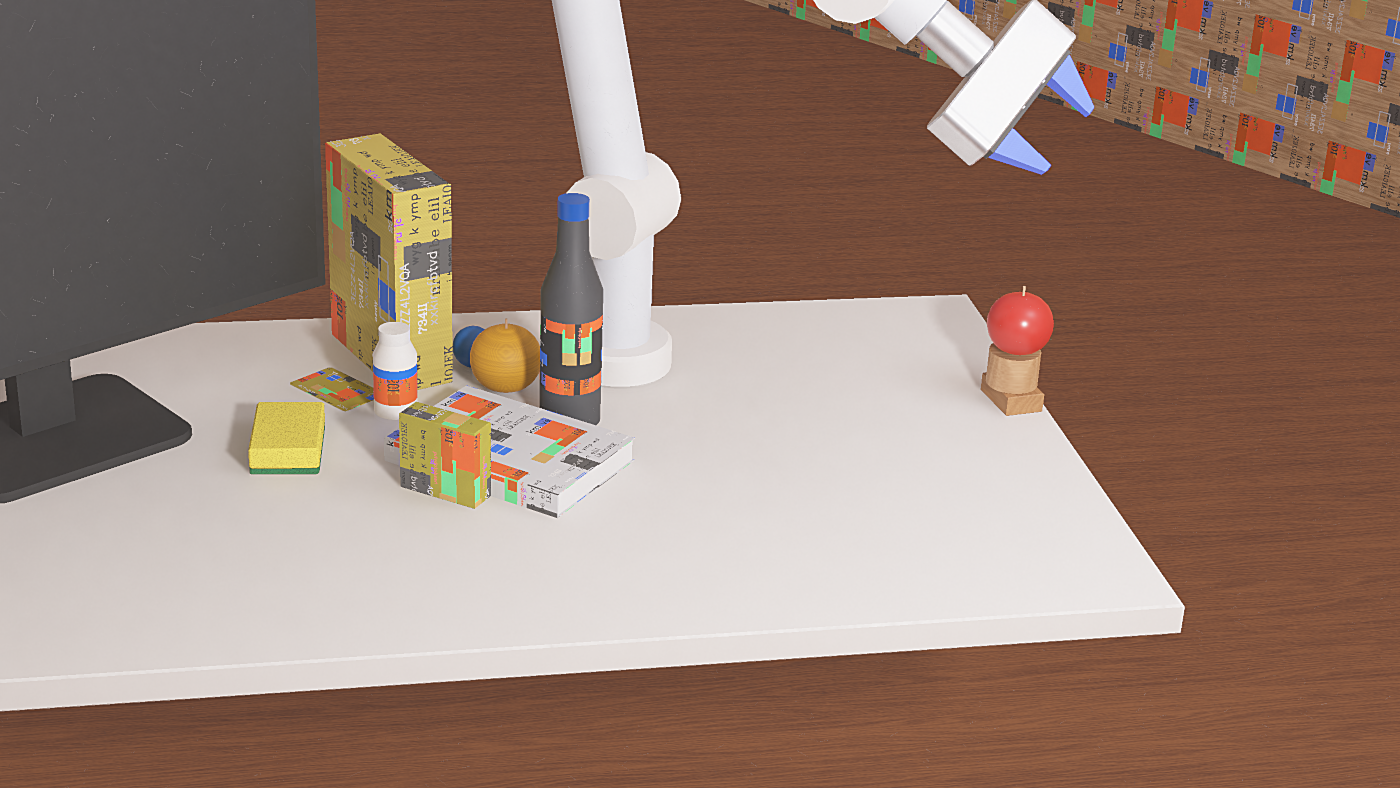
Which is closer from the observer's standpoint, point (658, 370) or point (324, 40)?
point (658, 370)

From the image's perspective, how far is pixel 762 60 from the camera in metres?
5.47

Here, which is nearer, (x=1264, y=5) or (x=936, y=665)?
(x=936, y=665)

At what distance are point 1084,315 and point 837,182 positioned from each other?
0.77 meters

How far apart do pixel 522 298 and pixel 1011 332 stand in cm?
205.6

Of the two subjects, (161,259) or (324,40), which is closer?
(161,259)

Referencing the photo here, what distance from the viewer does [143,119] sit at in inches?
80.50

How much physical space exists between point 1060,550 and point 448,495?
0.56 m

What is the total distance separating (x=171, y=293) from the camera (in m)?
2.13

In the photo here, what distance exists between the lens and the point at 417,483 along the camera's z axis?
2.04 m

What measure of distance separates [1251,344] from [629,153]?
7.259ft

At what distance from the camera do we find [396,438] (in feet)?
6.85

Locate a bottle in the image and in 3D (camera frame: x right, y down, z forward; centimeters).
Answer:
[394, 371], at (-29.4, -2.2, 215.0)

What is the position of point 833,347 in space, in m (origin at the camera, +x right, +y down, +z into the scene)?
(0.141, -0.049, 2.364)

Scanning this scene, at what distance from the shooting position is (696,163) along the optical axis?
189.65 inches

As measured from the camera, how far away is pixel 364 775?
9.250 feet

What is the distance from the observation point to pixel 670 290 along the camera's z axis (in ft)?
13.81

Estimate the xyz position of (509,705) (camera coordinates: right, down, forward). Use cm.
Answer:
(-25.4, 41.5, 297.0)
